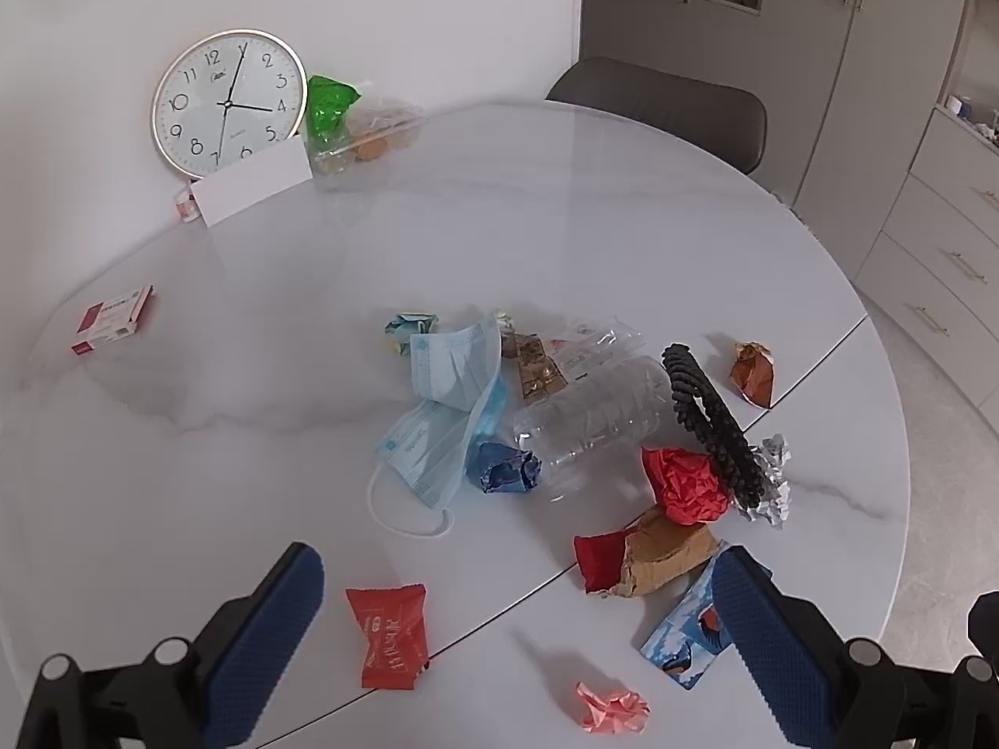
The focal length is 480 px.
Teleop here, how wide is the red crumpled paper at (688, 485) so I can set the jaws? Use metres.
0.042
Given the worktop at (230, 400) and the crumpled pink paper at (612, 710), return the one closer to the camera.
crumpled pink paper
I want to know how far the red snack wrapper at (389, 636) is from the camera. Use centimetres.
28.4
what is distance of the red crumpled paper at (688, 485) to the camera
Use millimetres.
292
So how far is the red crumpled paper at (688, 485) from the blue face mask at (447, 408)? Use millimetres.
196
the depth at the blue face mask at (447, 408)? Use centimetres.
38.3
